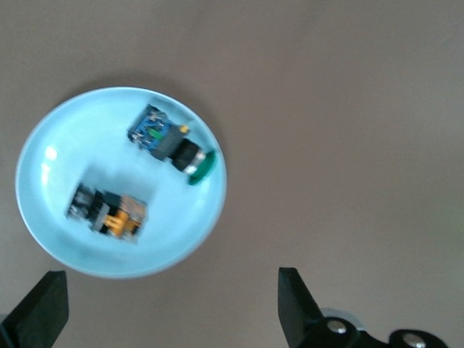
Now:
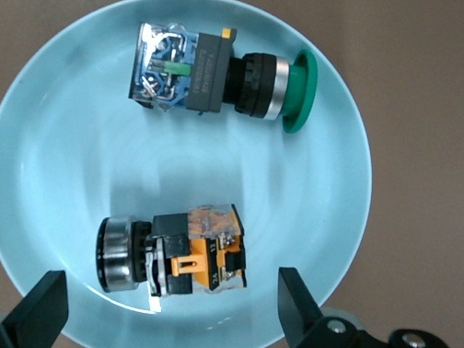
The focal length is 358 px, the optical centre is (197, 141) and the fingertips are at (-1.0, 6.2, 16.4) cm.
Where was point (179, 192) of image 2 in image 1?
[121, 184]
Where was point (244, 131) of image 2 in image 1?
[169, 170]
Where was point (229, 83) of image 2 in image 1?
[175, 151]
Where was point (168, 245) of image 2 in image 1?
[107, 208]
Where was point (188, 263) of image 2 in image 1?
[113, 221]
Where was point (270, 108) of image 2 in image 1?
[186, 168]
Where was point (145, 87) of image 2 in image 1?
[137, 135]
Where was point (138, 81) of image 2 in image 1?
[134, 130]
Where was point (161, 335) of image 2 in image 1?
[73, 250]
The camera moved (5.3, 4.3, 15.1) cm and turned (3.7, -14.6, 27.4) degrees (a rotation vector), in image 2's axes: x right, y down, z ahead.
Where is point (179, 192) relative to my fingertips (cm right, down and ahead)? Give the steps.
Same point in image 1: (121, 184)
Lens distortion: small
Corrected for the turn = (121, 184) rotated by (-3.7, 14.6, -27.4) degrees = (243, 215)
Disparity in x = 243 - 179 = 64 px
Pixels from centre = 243 - 197 = 46 px
Depth = (focal length * move right - pixels from centre * move ahead) / disparity = (358 * 5.3 - 46 * 15.1) / 64 = (1897.4 - 694.6) / 64 = 1202.8 / 64 = 18.8 cm
Right of the camera = (x - centre x) * depth / focal length = (179 - 197) * 18.8 / 358 = -0.9 cm
Down from the camera = (y - centre y) * depth / focal length = (192 - 141) * 18.8 / 358 = 2.7 cm
Offset = (right, down, depth) - fingertips = (-0.9, 2.7, 18.8) - (-1.0, 6.2, 16.4) = (0.1, -3.5, 2.4) cm
Between the fingers? no
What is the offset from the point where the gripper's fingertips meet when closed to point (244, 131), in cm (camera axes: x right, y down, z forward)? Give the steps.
Same point in image 1: (169, 170)
Lens distortion: small
Corrected for the turn = (169, 170) rotated by (-3.7, 14.6, -27.4) degrees = (280, 181)
Disparity in y = 181 - 131 = 50 px
Pixels from centre = 181 - 141 = 40 px
Depth = (focal length * move down - pixels from centre * move ahead) / disparity = (358 * 4.3 - 40 * 15.1) / 50 = (1539.4 - 604) / 50 = 935.4 / 50 = 18.7 cm
Right of the camera = (x - centre x) * depth / focal length = (244 - 197) * 18.7 / 358 = 2.5 cm
Down from the camera = (y - centre y) * depth / focal length = (131 - 141) * 18.7 / 358 = -0.5 cm
Offset = (right, down, depth) - fingertips = (2.5, -0.5, 18.7) - (-1.0, 6.2, 16.4) = (3.5, -6.7, 2.3) cm
Between the fingers? no
